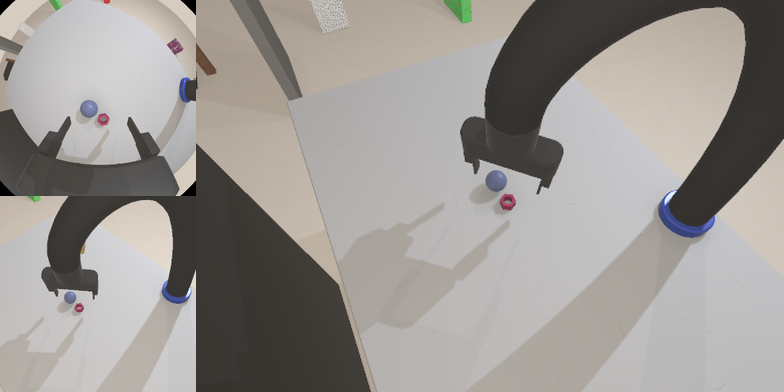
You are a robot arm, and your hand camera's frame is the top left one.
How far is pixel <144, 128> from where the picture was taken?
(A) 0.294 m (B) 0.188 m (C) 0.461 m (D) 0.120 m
B
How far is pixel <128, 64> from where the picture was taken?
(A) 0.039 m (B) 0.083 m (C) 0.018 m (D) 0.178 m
D
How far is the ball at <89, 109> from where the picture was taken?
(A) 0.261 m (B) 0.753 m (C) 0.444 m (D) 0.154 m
D
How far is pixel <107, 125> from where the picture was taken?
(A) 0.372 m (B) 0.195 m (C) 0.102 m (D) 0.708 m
B
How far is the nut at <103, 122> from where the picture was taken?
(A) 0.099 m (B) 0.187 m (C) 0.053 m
B
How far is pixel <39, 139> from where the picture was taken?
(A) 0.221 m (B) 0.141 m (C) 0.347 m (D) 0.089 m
A
